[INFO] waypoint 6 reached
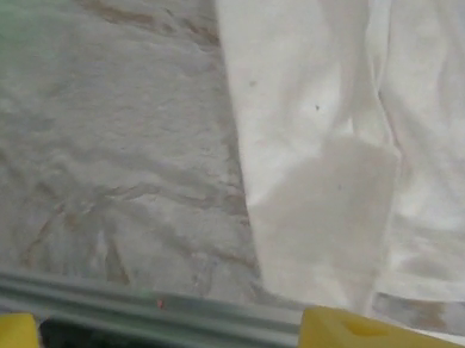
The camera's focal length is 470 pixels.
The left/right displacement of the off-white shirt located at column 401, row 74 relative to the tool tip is 4.2 inches to the right.
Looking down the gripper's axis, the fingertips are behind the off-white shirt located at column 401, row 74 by 5.4 inches.
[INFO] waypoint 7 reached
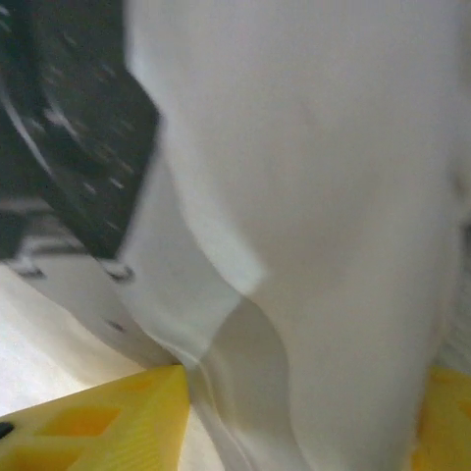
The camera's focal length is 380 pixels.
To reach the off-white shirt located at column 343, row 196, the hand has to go right.
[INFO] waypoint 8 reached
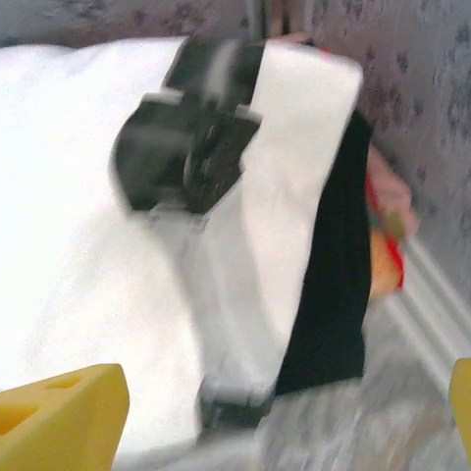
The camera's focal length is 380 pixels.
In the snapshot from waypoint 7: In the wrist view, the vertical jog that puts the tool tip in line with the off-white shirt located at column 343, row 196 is 1.8 inches up.
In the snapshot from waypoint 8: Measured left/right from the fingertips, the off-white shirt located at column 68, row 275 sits 3.9 inches to the left.
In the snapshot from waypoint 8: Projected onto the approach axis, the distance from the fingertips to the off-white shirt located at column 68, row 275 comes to 3.2 inches.
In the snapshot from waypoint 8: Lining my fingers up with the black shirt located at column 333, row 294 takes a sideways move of 1.2 inches to the right.
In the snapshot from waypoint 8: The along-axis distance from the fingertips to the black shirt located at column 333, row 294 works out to 5.3 inches.
